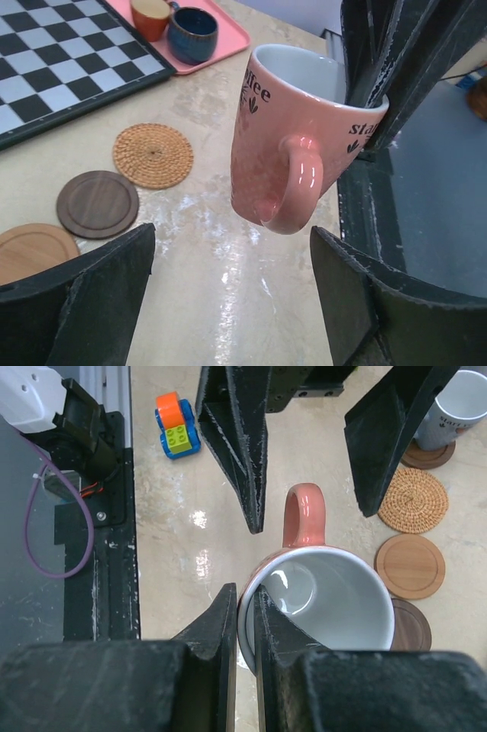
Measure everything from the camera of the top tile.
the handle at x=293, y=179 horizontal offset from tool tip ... right: 1 inch
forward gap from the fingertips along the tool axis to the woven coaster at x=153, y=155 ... 9 inches
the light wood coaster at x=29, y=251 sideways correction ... left: 9 inches
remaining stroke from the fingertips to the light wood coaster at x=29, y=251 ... 3 inches
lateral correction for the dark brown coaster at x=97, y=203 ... left: 7 inches
